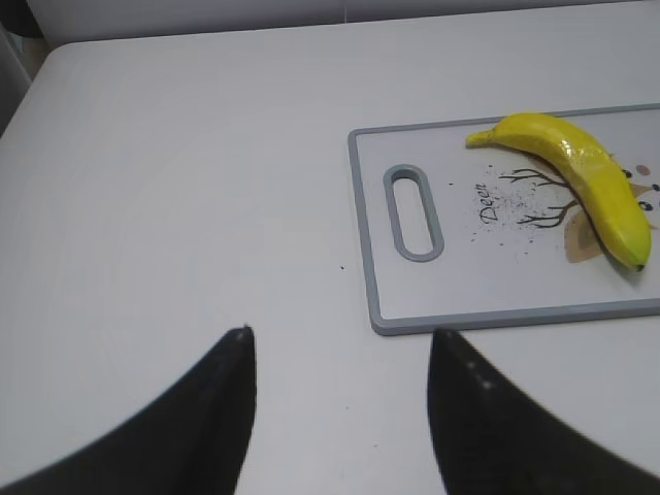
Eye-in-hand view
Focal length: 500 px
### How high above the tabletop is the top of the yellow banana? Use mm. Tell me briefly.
Its top is 38 millimeters up.

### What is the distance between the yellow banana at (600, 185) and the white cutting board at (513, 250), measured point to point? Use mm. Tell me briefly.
roughly 87 millimeters

